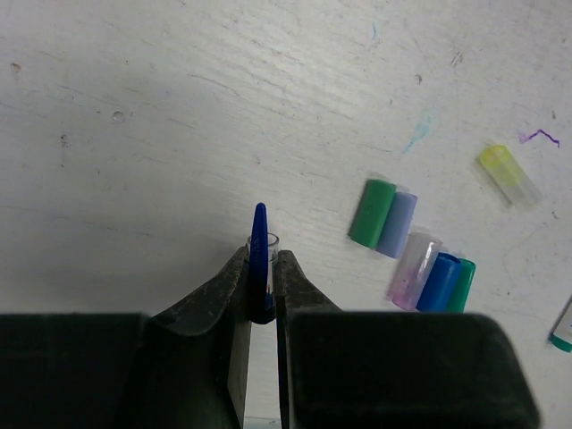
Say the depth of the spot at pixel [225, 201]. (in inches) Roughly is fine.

6 inches

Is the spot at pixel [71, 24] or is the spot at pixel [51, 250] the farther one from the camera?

the spot at pixel [51, 250]

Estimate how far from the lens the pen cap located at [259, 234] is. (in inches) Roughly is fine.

6 inches

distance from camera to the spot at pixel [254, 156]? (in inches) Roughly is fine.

6 inches

